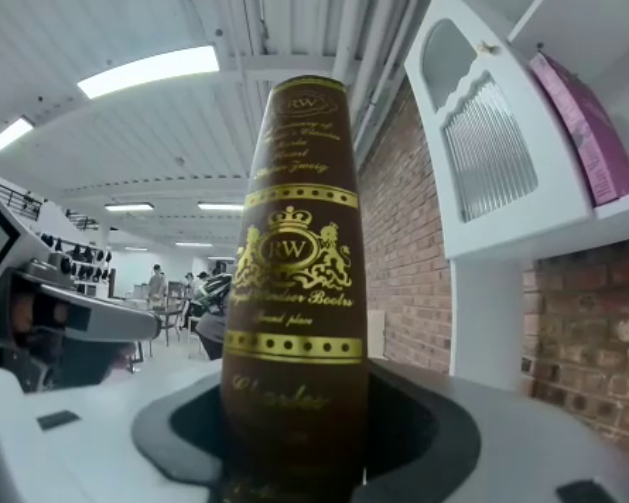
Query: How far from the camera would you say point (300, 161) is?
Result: Approximately 98 mm
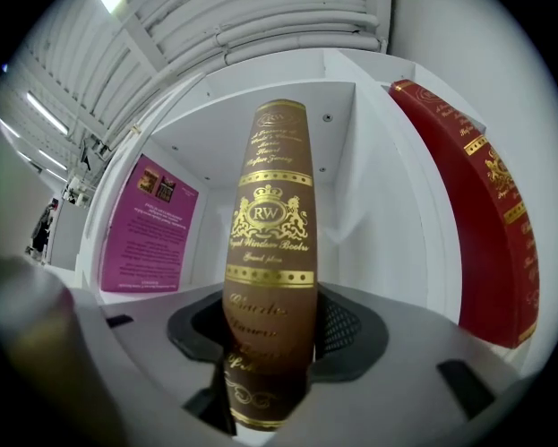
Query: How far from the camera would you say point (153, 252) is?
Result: Approximately 198 mm
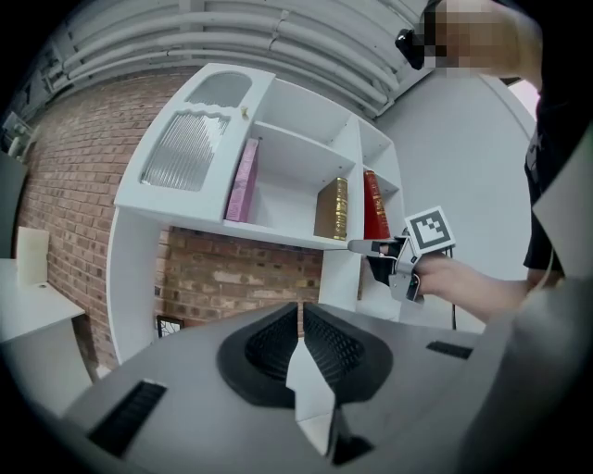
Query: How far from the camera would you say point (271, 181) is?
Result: Approximately 589 mm
